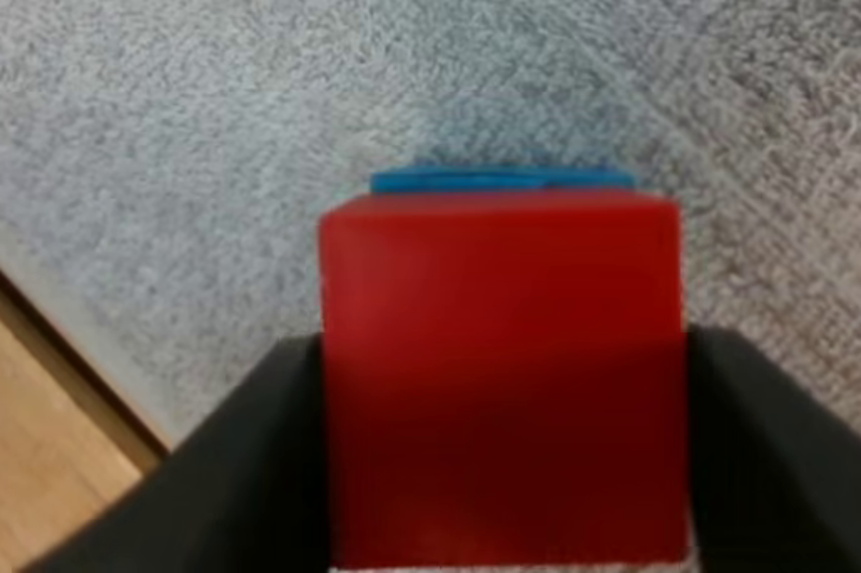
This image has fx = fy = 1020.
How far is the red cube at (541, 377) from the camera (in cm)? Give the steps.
Real size ≈ 4.1 cm
Opposite edges: (327, 382), (685, 374)
Apparent size = √((685 - 327)² + (382 - 374)²) = 358 px
Distance from the camera = focal length · real size / apparent size = 1020 · 4.1 / 358 = 11.7 cm
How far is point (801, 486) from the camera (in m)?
0.087
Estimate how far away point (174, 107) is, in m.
0.201
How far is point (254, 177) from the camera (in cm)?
19.9
